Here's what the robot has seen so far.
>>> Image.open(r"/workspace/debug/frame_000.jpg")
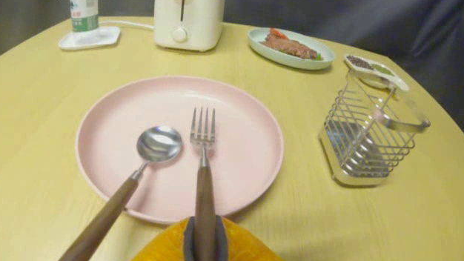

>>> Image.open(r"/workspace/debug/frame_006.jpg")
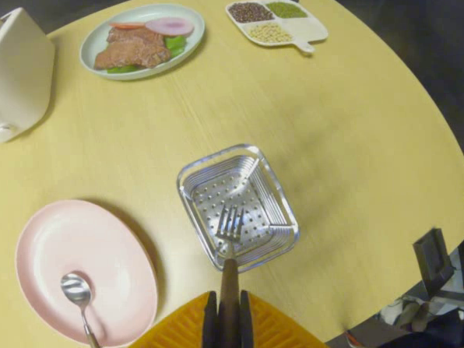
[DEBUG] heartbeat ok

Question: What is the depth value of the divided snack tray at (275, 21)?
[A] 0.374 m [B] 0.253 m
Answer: [A] 0.374 m

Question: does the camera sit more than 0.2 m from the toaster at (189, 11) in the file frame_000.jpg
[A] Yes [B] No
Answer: [A] Yes

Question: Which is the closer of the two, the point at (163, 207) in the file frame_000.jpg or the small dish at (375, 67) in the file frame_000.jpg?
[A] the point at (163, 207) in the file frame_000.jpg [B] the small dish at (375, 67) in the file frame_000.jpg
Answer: [A] the point at (163, 207) in the file frame_000.jpg

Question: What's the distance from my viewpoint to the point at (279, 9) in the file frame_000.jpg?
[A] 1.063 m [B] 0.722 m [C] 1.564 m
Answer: [B] 0.722 m

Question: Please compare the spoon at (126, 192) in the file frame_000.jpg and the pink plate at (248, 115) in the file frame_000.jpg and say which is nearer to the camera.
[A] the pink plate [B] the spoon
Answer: [B] the spoon

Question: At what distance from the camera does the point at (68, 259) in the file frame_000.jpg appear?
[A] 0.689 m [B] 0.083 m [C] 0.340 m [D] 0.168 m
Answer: [B] 0.083 m

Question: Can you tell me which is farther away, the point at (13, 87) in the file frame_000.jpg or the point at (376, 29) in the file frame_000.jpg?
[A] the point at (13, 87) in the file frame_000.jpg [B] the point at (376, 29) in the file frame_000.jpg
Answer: [B] the point at (376, 29) in the file frame_000.jpg

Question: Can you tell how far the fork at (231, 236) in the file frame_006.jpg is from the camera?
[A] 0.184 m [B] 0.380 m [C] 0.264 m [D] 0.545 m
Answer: [C] 0.264 m

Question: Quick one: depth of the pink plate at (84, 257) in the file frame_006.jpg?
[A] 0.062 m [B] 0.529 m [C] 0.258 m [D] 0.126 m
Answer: [C] 0.258 m

